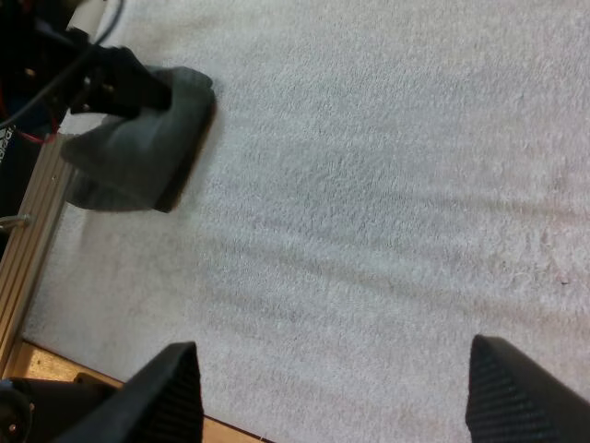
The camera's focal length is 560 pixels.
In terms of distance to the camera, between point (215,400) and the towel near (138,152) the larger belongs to the towel near (138,152).
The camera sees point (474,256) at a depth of 34.5cm.
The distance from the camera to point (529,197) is 33.1cm.
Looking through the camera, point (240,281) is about 45.7cm away.
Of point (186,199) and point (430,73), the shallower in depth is point (430,73).
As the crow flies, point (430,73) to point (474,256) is 13.1cm.
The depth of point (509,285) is 33.1cm.
